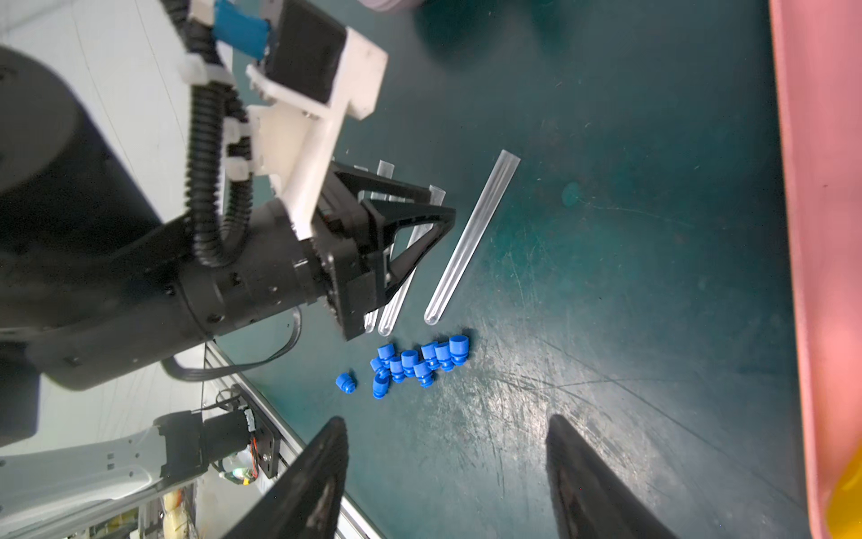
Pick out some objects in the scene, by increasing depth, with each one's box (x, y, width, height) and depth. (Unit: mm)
1. clear plastic test tube: [424, 150, 96, 175]; 243 mm
2. blue plastic cap: [449, 335, 19, 22]; 253 mm
3. blue plastic cap: [401, 350, 18, 18]; 284 mm
4. blue plastic cap: [390, 356, 15, 27]; 298 mm
5. blue plastic cap: [372, 375, 17, 24]; 309 mm
6. blue plastic cap: [336, 372, 20, 22]; 350 mm

